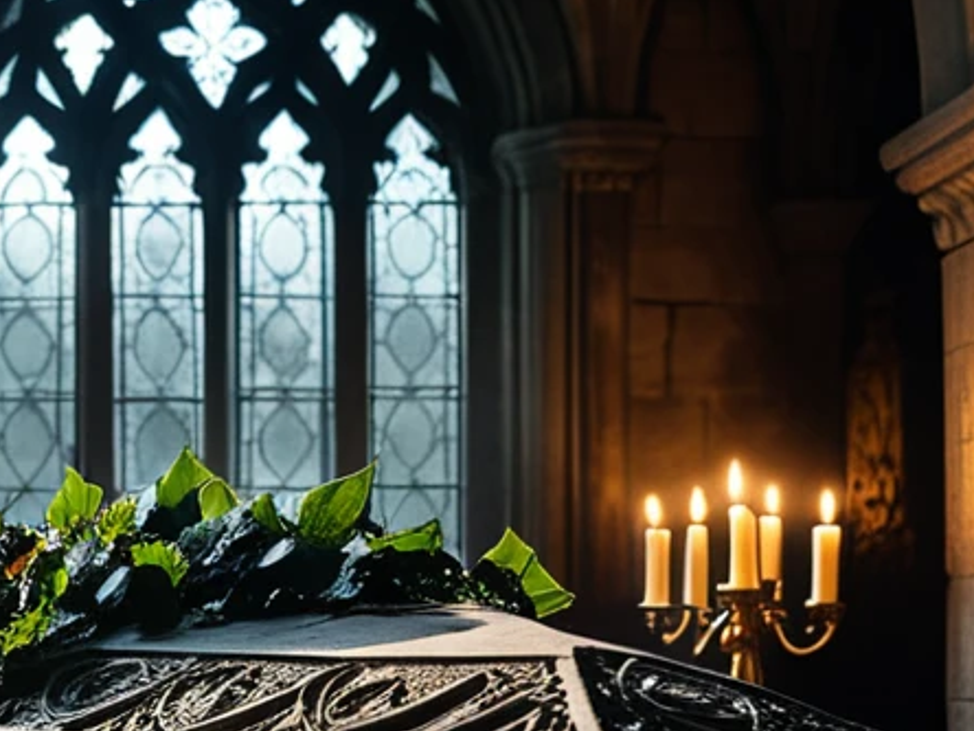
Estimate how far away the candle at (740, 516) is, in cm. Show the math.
Endpoints: (737, 459), (734, 589)
True size ≈ 27.0 cm
Size in pixels = √((737 − 734)² + (589 − 459)²) = 130 px
Focal length ≈ 1840 px
Distance = focal length × true size ÷ size in pixels = 1840 × 27.0 ÷ 130 = 382.2 cm
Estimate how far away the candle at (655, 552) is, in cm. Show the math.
Endpoints: (657, 496), (655, 609)
True size ≈ 26.2 cm
Size in pixels = √((657 − 655)² + (609 − 496)²) = 113 px
Distance = focal length × true size ÷ size in pixels = 1840 × 26.2 ÷ 113 = 426.6 cm
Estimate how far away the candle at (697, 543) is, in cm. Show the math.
Endpoints: (696, 487), (696, 610)
True size ≈ 27.1 cm
Size in pixels = 610 − 487 = 123 px
Distance = focal length × true size ÷ size in pixels = 1840 × 27.1 ÷ 123 = 405.4 cm
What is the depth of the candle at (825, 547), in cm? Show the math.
Endpoints: (829, 489), (823, 606)
True size ≈ 24.9 cm
Size in pixels = √((829 − 823)² + (606 − 489)²) = 117 px
Distance = focal length × true size ÷ size in pixels = 1840 × 24.9 ÷ 117 = 391.6 cm
